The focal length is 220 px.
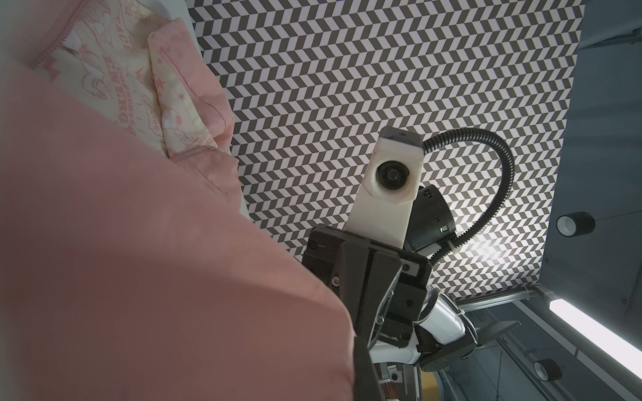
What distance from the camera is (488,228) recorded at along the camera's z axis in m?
0.693

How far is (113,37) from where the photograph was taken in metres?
0.242

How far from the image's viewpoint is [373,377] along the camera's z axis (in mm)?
66

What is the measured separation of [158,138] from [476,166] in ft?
2.311

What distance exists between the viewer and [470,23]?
0.523 meters

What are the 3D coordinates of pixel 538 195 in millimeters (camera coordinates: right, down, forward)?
(577, -68, 665)

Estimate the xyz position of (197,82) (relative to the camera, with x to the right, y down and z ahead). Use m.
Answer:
(-0.227, -0.198, 0.346)

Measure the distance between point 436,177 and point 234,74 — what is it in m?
0.569

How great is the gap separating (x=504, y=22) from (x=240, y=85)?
0.634 meters

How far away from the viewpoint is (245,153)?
0.578m

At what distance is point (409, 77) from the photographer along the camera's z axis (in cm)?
54.7

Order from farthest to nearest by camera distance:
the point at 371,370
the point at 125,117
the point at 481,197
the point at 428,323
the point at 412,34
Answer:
the point at 481,197 → the point at 412,34 → the point at 428,323 → the point at 125,117 → the point at 371,370

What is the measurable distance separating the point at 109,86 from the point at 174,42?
5.59 inches

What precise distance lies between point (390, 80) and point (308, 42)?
207 mm

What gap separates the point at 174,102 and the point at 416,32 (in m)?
0.522

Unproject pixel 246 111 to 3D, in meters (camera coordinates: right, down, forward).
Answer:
(-0.239, -0.246, 0.547)

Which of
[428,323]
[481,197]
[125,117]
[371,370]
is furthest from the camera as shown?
[481,197]

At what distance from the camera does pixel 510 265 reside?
0.736 m

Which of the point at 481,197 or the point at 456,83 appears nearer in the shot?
the point at 456,83

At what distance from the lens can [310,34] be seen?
506 millimetres

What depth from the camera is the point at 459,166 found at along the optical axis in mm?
629

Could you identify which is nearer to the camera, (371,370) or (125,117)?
(371,370)

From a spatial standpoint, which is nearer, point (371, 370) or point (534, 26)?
point (371, 370)
